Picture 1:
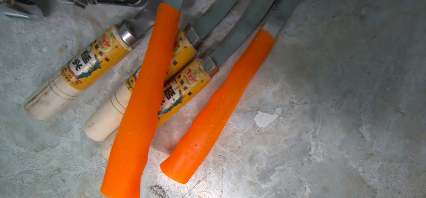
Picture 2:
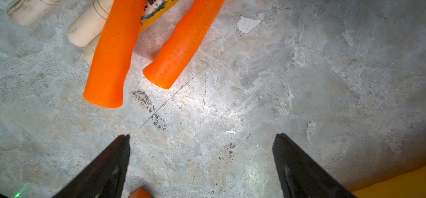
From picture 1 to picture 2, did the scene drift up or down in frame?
Up
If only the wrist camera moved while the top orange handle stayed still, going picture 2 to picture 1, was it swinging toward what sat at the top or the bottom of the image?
The top
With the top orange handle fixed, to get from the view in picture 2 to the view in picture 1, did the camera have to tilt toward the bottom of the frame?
No
